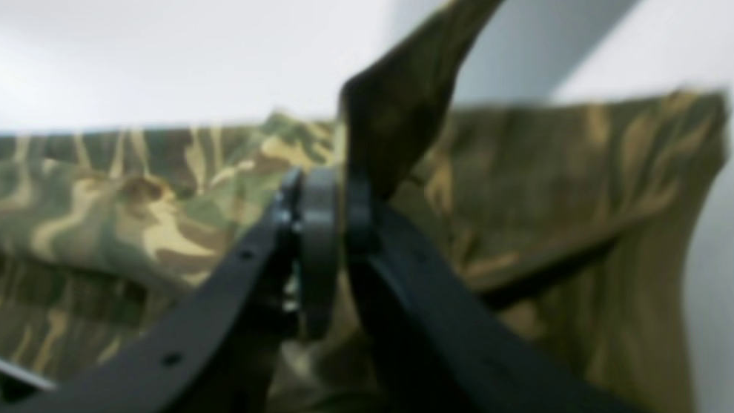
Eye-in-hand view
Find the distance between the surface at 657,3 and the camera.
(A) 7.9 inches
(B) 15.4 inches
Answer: (A)
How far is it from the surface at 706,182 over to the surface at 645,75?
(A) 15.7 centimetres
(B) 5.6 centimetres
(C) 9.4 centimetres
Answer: (B)
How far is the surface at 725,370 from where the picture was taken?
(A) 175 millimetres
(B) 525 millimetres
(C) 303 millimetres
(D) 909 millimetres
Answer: (A)
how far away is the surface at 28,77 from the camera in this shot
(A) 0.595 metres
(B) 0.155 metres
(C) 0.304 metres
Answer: (C)
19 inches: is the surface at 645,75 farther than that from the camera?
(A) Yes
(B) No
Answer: (B)
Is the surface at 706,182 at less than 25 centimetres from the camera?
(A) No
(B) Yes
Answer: (B)
